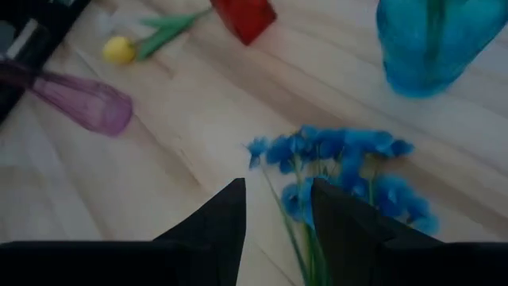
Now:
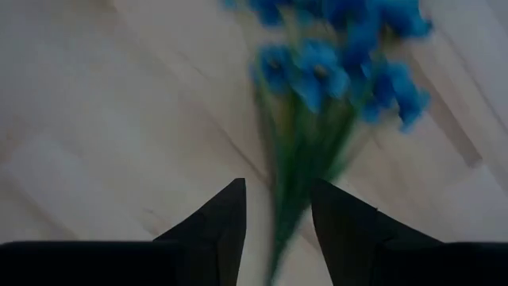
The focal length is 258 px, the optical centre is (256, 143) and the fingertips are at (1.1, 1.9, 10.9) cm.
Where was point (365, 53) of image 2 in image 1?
[356, 175]
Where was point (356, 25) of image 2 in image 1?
[346, 157]
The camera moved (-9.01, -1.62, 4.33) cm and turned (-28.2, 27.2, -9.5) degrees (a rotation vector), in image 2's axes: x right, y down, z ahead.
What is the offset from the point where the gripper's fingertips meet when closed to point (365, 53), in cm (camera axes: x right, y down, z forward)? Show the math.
Match in image 1: (356, 175)
Lens distortion: small
Without the rotation = (356, 175) rotated by (28.2, -27.2, 9.5) degrees = (233, 49)
Parallax in x = 233 - 365 = -132 px
Pixels from centre = 233 - 256 = -23 px
Depth = (focal length × move right - pixels from centre × move ahead) / parallax = (258 × (-9.01) - (-23) × 4.33) / (-132) = (-2324.58 - (-99.59)) / (-132) = -2224.99 / (-132) = 16.9 cm
Right of the camera = (x - centre x) × depth / focal length = (365 - 256) × 16.9 / 258 = 7.1 cm
Down from the camera = (y - centre y) × depth / focal length = (53 - 143) × 16.9 / 258 = -5.9 cm
From the fingertips = (right, down, depth) - fingertips = (7.1, -5.9, 16.9) - (1.1, 1.9, 10.9) = (6.0, -7.8, 6.0) cm
Between the fingers? no
